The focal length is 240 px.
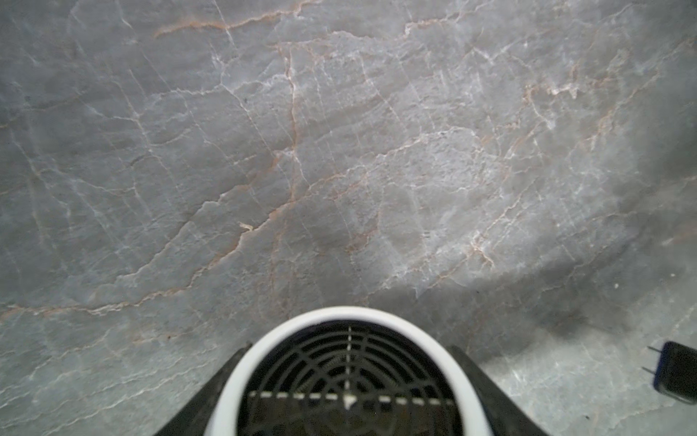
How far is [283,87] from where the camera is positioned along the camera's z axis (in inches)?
4.79

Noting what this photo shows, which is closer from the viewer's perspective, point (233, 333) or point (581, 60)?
point (233, 333)

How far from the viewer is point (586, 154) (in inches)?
5.96

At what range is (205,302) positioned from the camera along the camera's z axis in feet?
0.384

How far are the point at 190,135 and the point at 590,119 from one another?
9.06 inches

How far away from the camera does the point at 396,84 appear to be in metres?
0.131

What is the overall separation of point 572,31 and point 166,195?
0.245m

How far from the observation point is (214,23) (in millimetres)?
116

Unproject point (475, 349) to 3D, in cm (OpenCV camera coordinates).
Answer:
(7.5, 7.0, 14.1)

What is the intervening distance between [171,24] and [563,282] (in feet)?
0.818

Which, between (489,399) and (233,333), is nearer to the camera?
(489,399)

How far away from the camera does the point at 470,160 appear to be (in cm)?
13.9

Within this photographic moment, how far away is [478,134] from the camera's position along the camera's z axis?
139mm

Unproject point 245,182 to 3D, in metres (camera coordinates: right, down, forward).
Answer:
(-0.049, -0.017, 0.119)

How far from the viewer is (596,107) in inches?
5.99

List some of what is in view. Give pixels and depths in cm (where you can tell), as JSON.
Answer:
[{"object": "hair dryer", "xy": [350, 314], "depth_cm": 8.3}, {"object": "plug", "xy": [676, 373]}]

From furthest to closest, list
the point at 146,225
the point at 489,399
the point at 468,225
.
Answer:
the point at 468,225, the point at 146,225, the point at 489,399

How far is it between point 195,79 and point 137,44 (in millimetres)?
28
